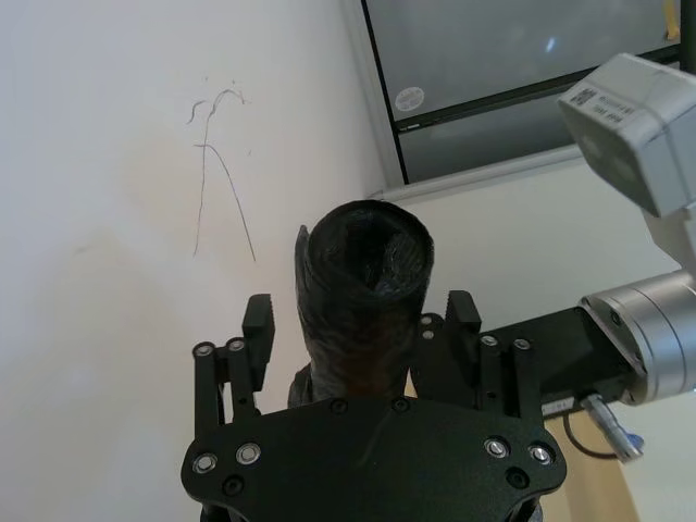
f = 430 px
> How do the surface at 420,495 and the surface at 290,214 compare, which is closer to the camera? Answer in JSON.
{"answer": "surface at 420,495"}
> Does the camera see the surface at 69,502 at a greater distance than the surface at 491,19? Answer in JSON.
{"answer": false}
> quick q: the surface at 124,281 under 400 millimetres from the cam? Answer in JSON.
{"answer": true}
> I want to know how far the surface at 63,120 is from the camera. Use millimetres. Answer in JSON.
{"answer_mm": 197}
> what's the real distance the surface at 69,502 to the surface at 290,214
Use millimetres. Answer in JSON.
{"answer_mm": 331}
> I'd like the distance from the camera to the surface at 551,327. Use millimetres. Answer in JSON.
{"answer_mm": 219}
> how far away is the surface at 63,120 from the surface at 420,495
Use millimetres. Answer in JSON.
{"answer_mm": 215}
